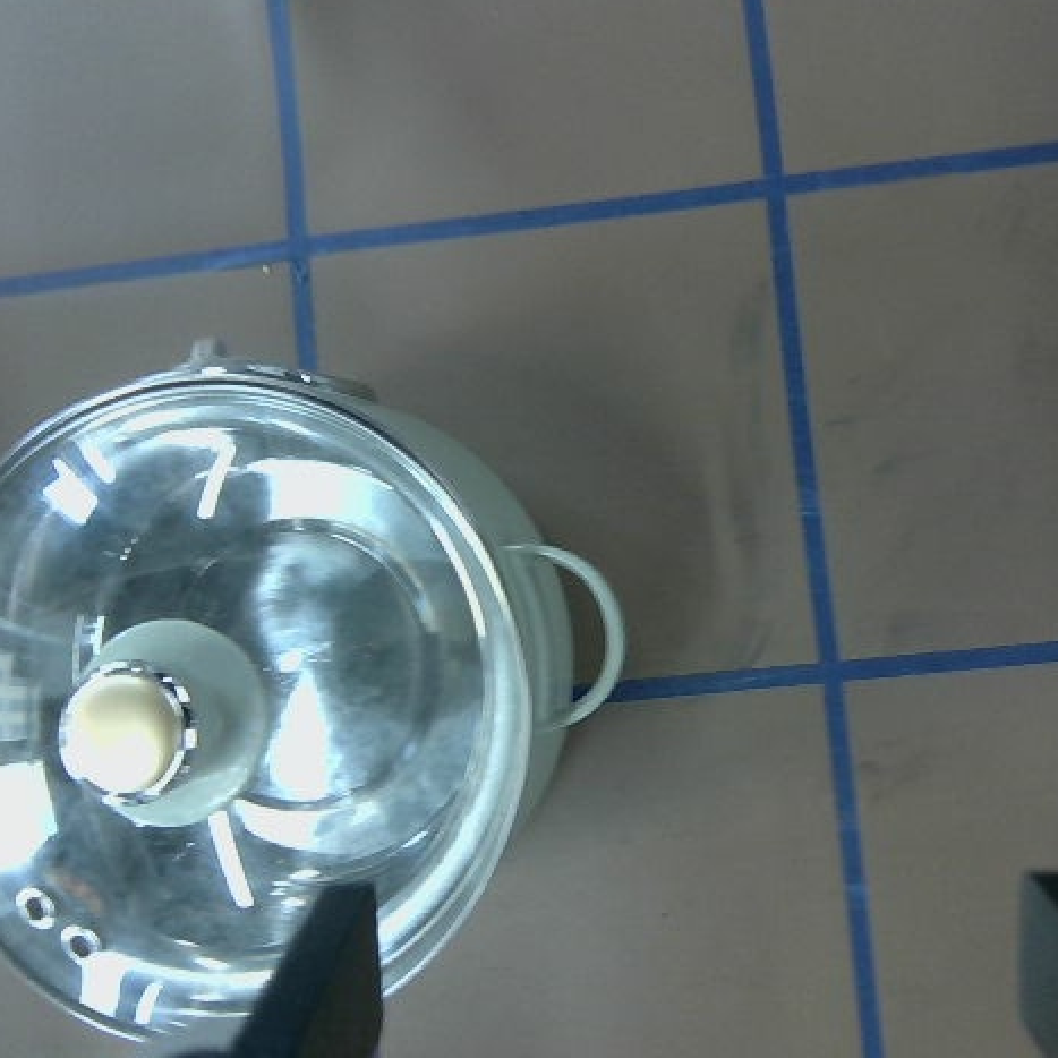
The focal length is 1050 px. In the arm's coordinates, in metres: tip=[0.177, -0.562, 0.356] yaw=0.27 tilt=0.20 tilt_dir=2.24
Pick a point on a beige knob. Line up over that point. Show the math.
Beige knob: at (121, 730)
Where the gripper would land: (699, 699)
Error right in the picture ≈ -0.175 m
Error up in the picture ≈ 0.010 m, after correcting for the viewing angle (in raw pixels, the point is below the landing spot)
Picture right, in the arm's axes = (cos(yaw), sin(yaw)) = (cos(0.27), sin(0.27)) = (0.964, 0.267)
Picture up, in the arm's axes = (-sin(yaw), cos(yaw)) = (-0.267, 0.964)
Move = error right × picture right + error up × picture up = -0.175 × (0.964, 0.267) + 0.010 × (-0.267, 0.964) = (-0.171, -0.037) m
New position = tip + move = (0.177, -0.562) + (-0.171, -0.037) = (0.006, -0.599) m
Distance to move = √((-0.171)² + (-0.037)²) = 0.175 m
Lined up before moving (within 0.02 m)? 0.175 ≥ 0.02, so no
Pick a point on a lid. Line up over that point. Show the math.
Lid: at (223, 685)
Where the gripper would land: (699, 699)
Error right in the picture ≈ -0.157 m
Error up in the picture ≈ 0.021 m
Picture right, in the arm's axes = (cos(yaw), sin(yaw)) = (cos(0.27), sin(0.27)) = (0.964, 0.267)
Picture up, in the arm's axes = (-sin(yaw), cos(yaw)) = (-0.267, 0.964)
Move = error right × picture right + error up × picture up = -0.157 × (0.964, 0.267) + 0.021 × (-0.267, 0.964) = (-0.157, -0.022) m
New position = tip + move = (0.177, -0.562) + (-0.157, -0.022) = (0.020, -0.584) m
Distance to move = √((-0.157)² + (-0.022)²) = 0.159 m
Lined up before moving (within 0.02 m)? 0.159 ≥ 0.02, so no
